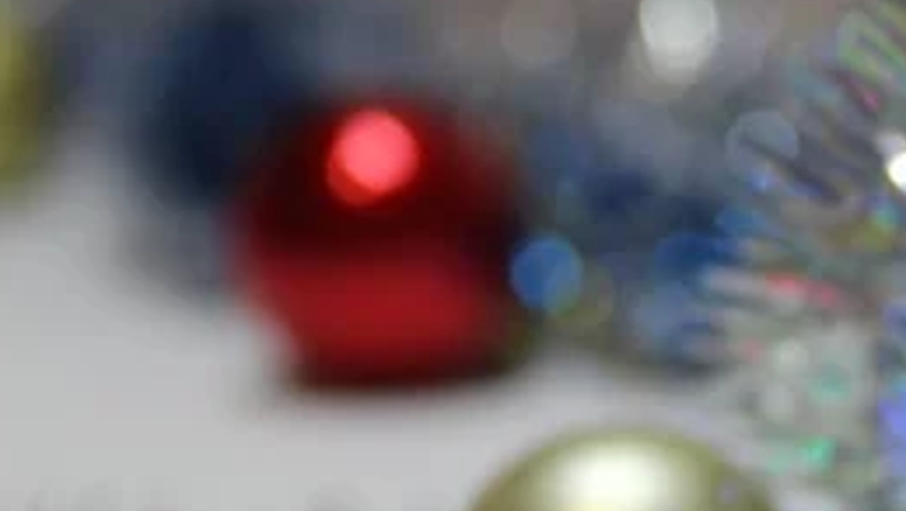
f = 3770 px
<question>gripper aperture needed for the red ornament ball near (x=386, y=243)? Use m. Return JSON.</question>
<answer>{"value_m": 0.040}</answer>
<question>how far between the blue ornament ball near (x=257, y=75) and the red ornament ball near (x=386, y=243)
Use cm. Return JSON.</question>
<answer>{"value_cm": 7.3}</answer>
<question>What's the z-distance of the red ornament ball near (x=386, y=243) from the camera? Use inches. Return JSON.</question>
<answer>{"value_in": 21.0}</answer>
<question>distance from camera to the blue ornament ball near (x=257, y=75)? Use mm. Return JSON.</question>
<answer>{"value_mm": 593}</answer>
